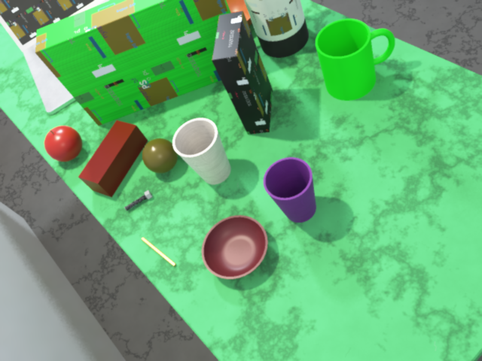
Estimate the distance between the camera and the mug at column 355, row 67.
Answer:
74.5 cm
what depth is the cup at column 196, row 142 at
Answer:
78.3 cm
the depth at the spot at pixel column 159, row 168?
Answer:
80.6 cm
For this image, is the camera closer to the bowl at column 234, row 247 or not, when compared with the spot at pixel column 14, row 164?
Answer:
yes
Can you tell if the block at column 114, row 158 is more than 160 cm away from the camera?
Answer:
no
So is the spot at pixel column 13, row 162 further from the camera than 420 cm, would you say?
Answer:
no
